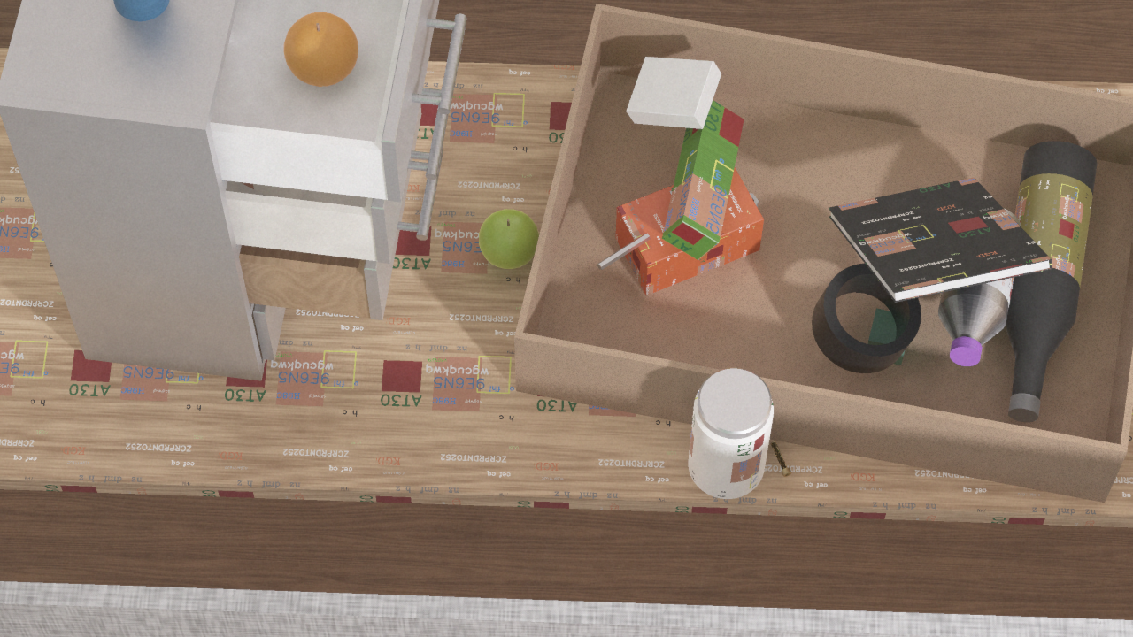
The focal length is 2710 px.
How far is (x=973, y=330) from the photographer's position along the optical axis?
265.8 centimetres

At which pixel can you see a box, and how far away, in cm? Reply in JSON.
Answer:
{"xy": [674, 92], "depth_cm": 277.7}

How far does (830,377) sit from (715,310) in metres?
0.139

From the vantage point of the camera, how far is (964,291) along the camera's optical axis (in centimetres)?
266.8

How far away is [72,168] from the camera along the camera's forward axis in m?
2.417

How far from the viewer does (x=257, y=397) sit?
2.750 m

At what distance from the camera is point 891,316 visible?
2748 millimetres

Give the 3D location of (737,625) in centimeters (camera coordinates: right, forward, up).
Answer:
(14.5, 228.9, -25.9)

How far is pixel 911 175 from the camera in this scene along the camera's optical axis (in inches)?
112.92

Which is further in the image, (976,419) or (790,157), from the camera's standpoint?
(790,157)

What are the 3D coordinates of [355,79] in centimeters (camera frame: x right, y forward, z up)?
(-19.4, 248.6, 22.0)

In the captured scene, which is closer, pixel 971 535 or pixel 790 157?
pixel 790 157

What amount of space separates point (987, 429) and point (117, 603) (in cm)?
85.7

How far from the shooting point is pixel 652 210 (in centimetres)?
277.1

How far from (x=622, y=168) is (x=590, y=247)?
10.1 cm

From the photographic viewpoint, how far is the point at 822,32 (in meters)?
4.049

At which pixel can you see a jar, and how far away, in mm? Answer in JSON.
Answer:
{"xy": [730, 433], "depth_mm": 2564}

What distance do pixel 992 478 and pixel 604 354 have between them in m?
0.413

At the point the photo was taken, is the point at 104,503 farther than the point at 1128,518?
Yes
